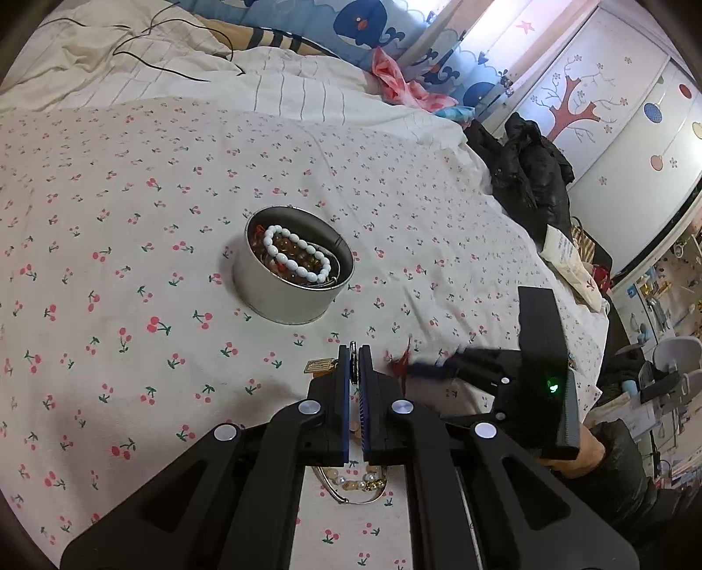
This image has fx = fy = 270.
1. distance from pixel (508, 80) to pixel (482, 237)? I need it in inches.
47.7 inches
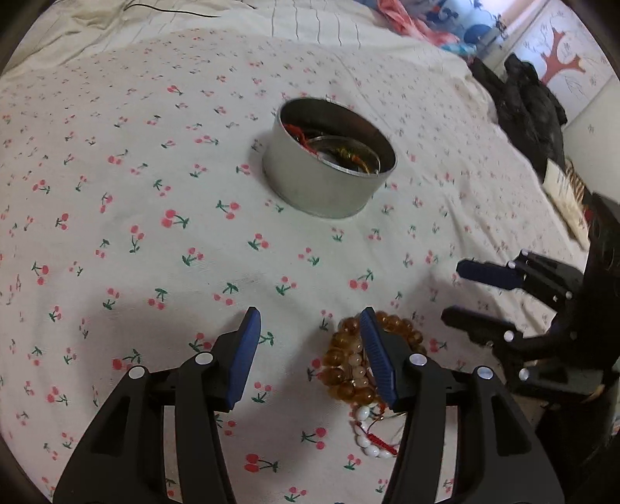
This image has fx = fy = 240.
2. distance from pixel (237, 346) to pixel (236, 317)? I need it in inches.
1.7 inches
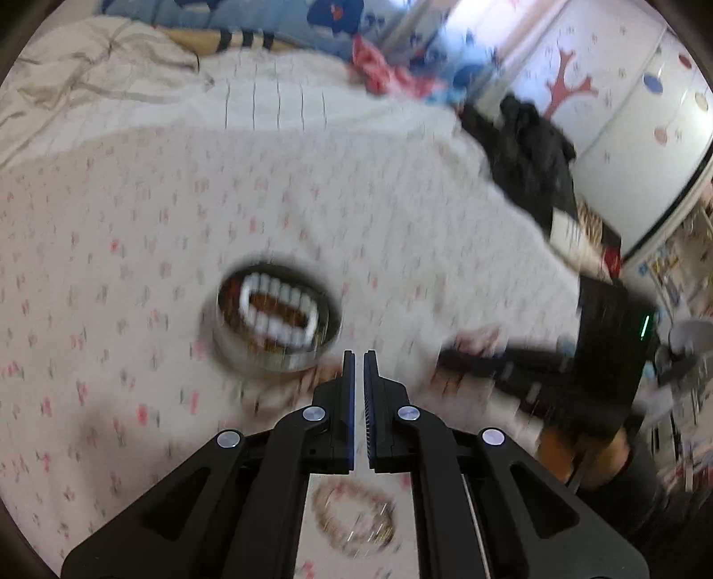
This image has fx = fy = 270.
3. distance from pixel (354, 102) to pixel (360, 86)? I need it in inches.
10.9 inches
